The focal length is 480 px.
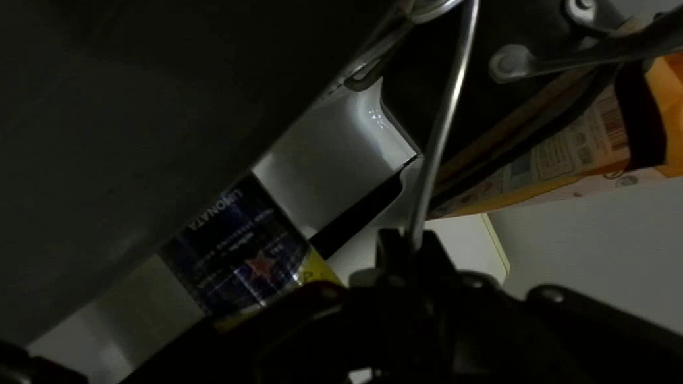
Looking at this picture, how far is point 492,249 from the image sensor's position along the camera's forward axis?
552mm

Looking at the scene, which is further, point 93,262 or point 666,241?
point 666,241

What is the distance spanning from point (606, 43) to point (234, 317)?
0.231 m

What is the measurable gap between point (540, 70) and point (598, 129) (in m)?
0.047

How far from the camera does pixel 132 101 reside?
4.57 inches

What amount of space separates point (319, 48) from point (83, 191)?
0.232 ft

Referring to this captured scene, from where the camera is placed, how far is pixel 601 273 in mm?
543

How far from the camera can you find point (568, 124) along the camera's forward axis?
28.9 centimetres

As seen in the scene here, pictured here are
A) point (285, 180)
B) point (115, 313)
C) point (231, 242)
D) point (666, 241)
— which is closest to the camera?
point (231, 242)

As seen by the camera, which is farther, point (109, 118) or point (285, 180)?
point (285, 180)

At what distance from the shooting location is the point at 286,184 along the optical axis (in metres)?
0.412

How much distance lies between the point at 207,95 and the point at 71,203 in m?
0.046

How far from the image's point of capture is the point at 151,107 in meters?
0.118

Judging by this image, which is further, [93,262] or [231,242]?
[231,242]

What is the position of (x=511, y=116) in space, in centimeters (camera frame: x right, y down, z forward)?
(10.2, -4.5, 29.9)

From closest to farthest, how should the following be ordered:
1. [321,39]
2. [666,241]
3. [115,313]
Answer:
[321,39]
[115,313]
[666,241]

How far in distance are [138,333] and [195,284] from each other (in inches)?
2.79

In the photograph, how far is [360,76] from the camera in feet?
1.230

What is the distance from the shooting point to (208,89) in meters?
0.117

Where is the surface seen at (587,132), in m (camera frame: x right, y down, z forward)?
(0.142, -0.034, 0.288)

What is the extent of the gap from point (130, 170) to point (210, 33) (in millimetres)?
43

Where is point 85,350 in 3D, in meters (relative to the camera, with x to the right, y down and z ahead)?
(-0.122, 0.076, 0.223)

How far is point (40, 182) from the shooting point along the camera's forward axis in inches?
4.62
